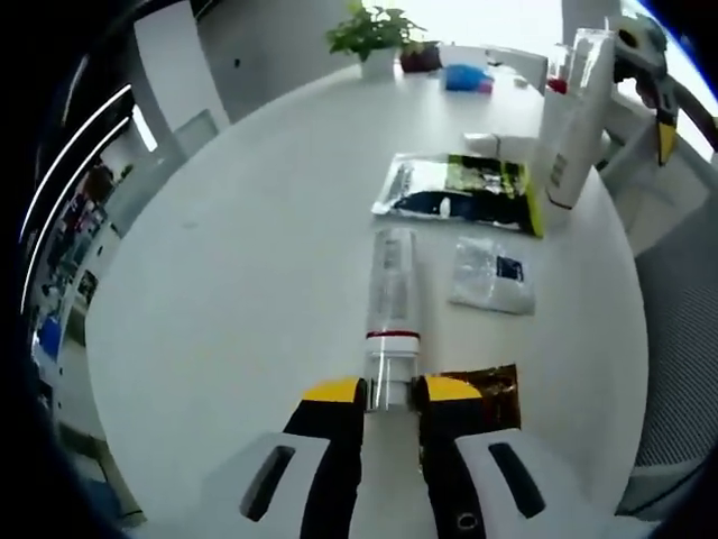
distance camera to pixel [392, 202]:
22.0 cm
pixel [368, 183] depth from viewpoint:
24.5 cm
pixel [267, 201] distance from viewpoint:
26.3 cm
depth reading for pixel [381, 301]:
14.1 cm
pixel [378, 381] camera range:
11.0 cm
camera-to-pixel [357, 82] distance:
65.8 cm
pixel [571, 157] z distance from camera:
11.6 cm
